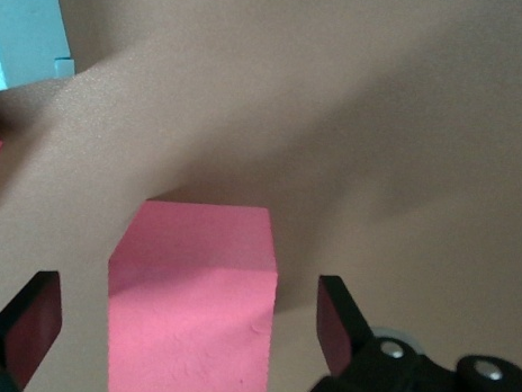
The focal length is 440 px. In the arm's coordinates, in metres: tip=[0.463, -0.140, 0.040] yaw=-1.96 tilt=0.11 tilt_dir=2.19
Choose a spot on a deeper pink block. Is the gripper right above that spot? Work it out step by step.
Deeper pink block: at (192, 267)
Going straight down, the gripper lands at: (189, 297)
Error right in the image: about 0.003 m
Error up in the image: about 0.017 m
Image right, in the arm's axes = (cos(yaw), sin(yaw)) = (cos(-1.96), sin(-1.96)) = (-0.379, -0.925)
Image up, in the arm's axes = (-sin(yaw), cos(yaw)) = (0.925, -0.379)
Move = error right * image right + error up * image up = 0.003 * (-0.379, -0.925) + 0.017 * (0.925, -0.379) = (0.015, -0.009) m
Goal = tip + move = (0.463, -0.140) + (0.015, -0.009) = (0.478, -0.149) m
Length of the move = sqrt(0.015^2 + (-0.009)^2) = 0.017 m
Lined up (within 0.02 m)? 0.017 < 0.02, so yes
